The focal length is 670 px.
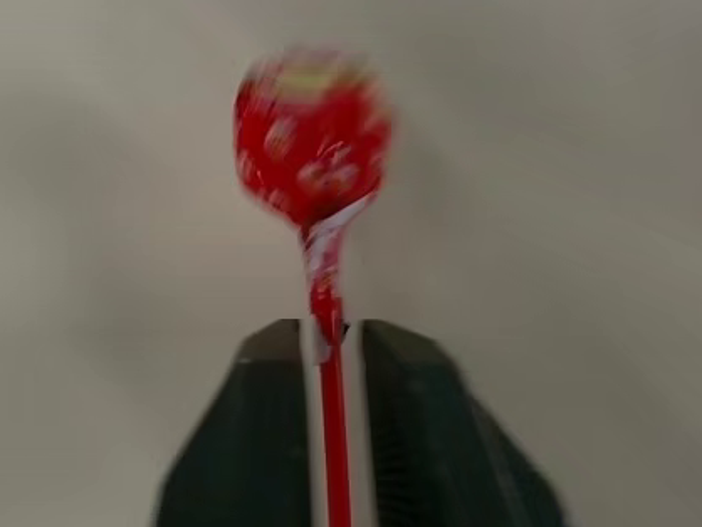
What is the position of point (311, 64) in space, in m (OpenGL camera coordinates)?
(-0.007, 0.033, -0.110)

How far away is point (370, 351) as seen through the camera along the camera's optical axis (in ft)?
0.312

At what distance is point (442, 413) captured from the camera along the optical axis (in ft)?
0.234

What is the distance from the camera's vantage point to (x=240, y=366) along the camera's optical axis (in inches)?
3.10

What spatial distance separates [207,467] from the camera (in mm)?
65

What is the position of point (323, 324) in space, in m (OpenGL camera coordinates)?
(-0.005, -0.010, -0.107)

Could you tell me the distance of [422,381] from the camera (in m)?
0.075

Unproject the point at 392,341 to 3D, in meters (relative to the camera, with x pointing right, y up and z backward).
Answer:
(0.005, -0.011, -0.090)

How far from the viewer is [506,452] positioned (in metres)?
0.069

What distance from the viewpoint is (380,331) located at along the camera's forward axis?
0.316 feet

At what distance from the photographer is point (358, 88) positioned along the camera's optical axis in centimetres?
10.9

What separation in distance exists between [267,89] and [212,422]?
0.059m

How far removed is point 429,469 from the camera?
66 mm
